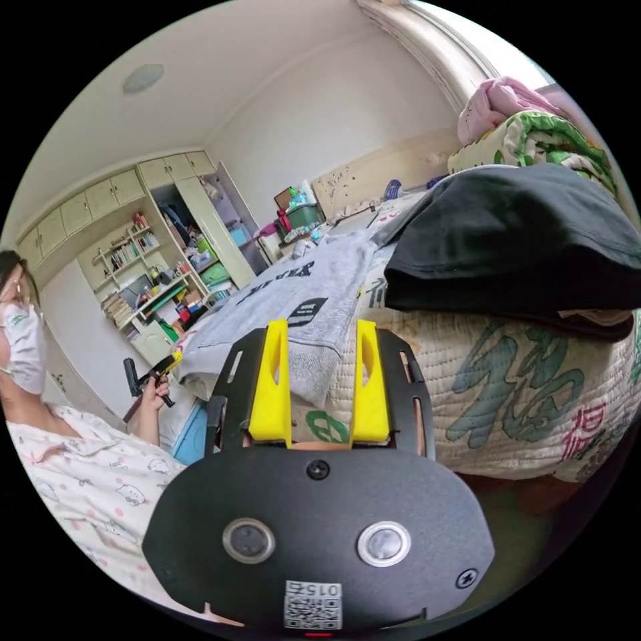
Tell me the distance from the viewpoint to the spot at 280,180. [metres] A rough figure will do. 2.9 m.
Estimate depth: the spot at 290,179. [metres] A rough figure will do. 2.8 m.
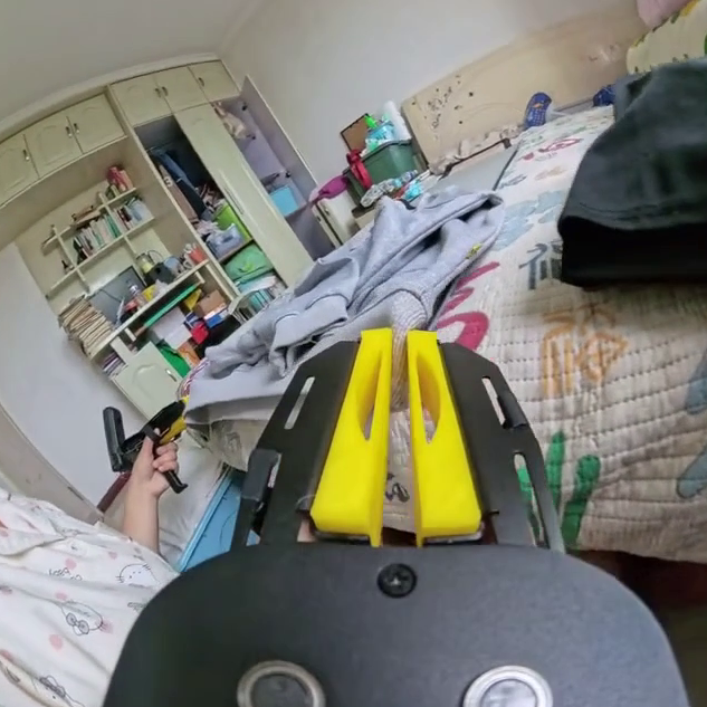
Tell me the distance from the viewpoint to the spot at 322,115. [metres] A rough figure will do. 3.1 m.
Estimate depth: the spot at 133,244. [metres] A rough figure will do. 3.1 m.
